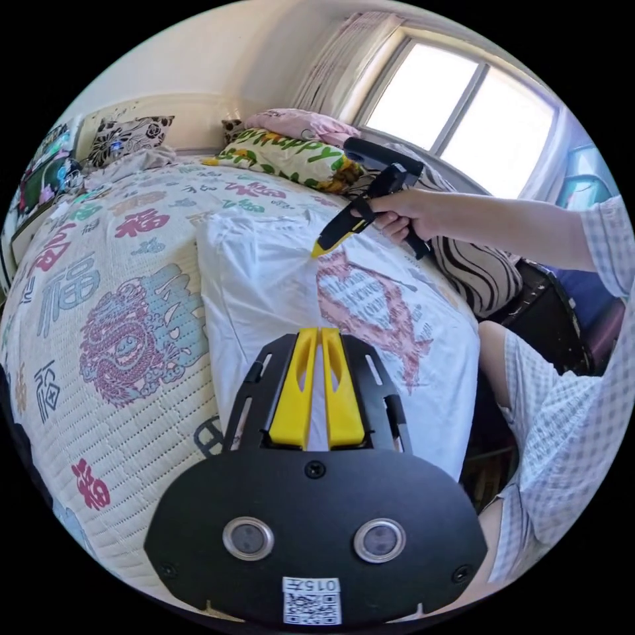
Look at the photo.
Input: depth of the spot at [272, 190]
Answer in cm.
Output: Depth: 59.8 centimeters.
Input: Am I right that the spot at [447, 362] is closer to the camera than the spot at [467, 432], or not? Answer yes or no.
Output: no
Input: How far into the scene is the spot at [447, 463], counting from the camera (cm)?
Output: Maybe 18.4 centimeters.
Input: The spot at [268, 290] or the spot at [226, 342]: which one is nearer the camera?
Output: Going with the spot at [226, 342].
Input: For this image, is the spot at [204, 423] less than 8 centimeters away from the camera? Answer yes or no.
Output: no
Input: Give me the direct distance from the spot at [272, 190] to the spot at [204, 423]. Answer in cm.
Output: My estimate is 76.6 centimeters.
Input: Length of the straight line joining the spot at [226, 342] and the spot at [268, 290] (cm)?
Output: I'd say 10.5 centimeters.
